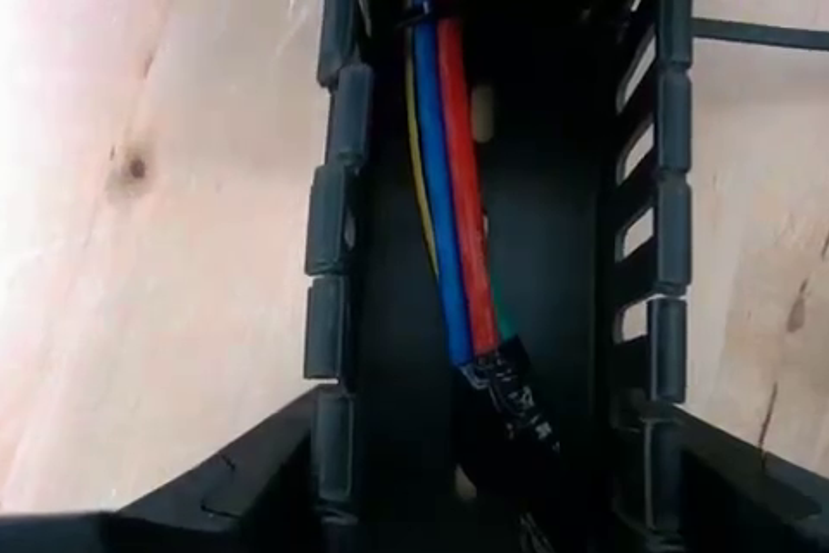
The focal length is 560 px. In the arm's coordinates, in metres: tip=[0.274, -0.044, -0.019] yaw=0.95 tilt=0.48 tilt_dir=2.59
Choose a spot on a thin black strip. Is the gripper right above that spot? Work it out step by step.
Thin black strip: pixel (710, 28)
Where the gripper would land: (477, 414)
Offset right in the picture ≈ 0.049 m
Offset up in the picture ≈ 0.077 m
Picture right, in the arm's axes = (cos(yaw), sin(yaw)) = (cos(0.95), sin(0.95)) = (0.582, 0.813)
Picture up, in the arm's axes = (-sin(yaw), cos(yaw)) = (-0.813, 0.582)
Move = offset right × picture right + offset up × picture up = 0.049 × (0.582, 0.813) + 0.077 × (-0.813, 0.582) = (-0.034, 0.085) m
Target = tip + move = (0.274, -0.044) + (-0.034, 0.085) = (0.240, 0.041) m
Length of the move = √((-0.034)² + 0.085²) = 0.092 m
Lined up (within 0.02 m)? 0.092 ≥ 0.02, so no
